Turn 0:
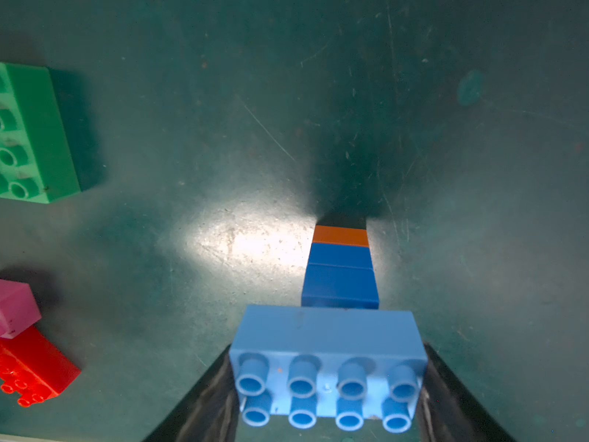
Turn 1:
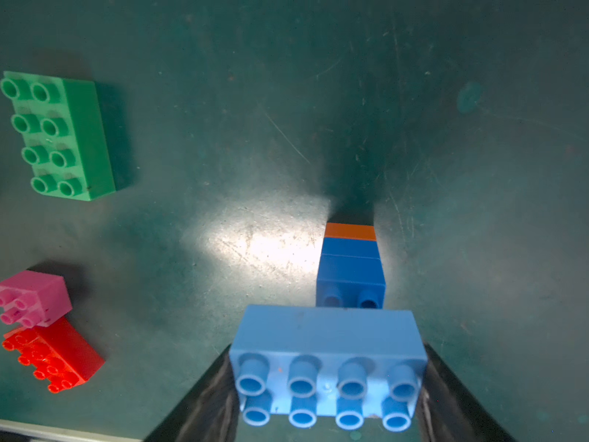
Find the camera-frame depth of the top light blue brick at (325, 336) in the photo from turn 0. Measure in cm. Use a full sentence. In camera coordinates, the top light blue brick at (325, 336) in the photo from turn 0 has a depth of 8.2cm.
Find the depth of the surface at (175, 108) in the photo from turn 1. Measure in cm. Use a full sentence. The camera is separated from the surface at (175, 108) in the photo from turn 1 by 16.0cm.
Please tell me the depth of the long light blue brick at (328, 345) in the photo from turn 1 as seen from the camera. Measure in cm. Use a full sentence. Measured from the camera, the long light blue brick at (328, 345) in the photo from turn 1 is 7.9cm away.
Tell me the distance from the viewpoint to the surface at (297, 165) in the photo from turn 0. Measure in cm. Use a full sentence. The surface at (297, 165) in the photo from turn 0 sits 14.2cm from the camera.
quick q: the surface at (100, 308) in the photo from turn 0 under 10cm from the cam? No.
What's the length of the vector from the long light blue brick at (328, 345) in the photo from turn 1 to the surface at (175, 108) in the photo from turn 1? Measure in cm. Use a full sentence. As the crow flies, the long light blue brick at (328, 345) in the photo from turn 1 to the surface at (175, 108) in the photo from turn 1 is 15.5cm.
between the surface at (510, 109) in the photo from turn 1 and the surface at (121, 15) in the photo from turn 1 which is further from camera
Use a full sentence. Ranking the surface at (510, 109) in the photo from turn 1 and the surface at (121, 15) in the photo from turn 1 by depth, the farther comes out as the surface at (121, 15) in the photo from turn 1.
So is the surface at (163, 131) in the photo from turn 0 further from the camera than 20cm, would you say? No.
